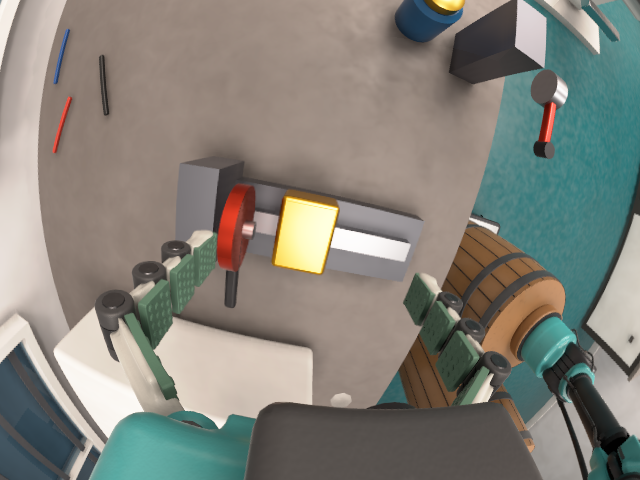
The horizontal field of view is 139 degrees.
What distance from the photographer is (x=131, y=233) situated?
0.42 m

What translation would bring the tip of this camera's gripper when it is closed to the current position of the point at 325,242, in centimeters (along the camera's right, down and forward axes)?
(0.9, -1.5, 17.3)

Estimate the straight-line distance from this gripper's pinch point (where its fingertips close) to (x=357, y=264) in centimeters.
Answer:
27.5

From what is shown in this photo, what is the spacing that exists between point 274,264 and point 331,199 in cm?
11.0

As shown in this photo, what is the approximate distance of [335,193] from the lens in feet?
1.34

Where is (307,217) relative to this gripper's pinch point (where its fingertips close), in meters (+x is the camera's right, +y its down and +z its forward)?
(-0.012, -0.044, 0.161)

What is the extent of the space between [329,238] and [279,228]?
6.1 cm

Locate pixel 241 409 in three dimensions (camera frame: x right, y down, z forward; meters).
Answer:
(-0.122, 0.263, 0.339)

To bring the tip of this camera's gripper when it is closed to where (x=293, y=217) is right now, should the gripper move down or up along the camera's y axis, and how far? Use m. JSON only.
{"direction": "up", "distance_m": 0.044}

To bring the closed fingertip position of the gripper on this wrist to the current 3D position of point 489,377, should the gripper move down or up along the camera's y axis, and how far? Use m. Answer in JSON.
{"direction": "down", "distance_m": 0.033}

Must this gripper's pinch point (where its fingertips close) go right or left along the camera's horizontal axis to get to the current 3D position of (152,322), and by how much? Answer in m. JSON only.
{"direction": "left", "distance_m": 0.057}

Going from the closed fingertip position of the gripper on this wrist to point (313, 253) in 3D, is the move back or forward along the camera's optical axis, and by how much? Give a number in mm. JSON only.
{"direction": "forward", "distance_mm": 178}

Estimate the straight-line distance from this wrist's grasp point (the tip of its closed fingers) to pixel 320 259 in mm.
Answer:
181

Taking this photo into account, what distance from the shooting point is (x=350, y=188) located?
15.96 inches

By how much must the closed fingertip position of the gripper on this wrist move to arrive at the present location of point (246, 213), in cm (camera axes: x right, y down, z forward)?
(-8.3, -4.8, 15.0)

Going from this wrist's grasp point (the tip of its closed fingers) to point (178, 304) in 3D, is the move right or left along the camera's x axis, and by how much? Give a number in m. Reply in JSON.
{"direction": "left", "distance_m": 0.059}

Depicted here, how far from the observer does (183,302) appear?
0.11 metres

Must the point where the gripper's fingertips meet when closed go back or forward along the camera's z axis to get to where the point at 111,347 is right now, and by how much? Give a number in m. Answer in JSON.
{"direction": "back", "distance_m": 0.083}

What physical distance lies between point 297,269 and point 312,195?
96 mm

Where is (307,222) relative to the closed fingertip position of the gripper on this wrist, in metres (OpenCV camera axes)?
(-0.012, -0.038, 0.163)
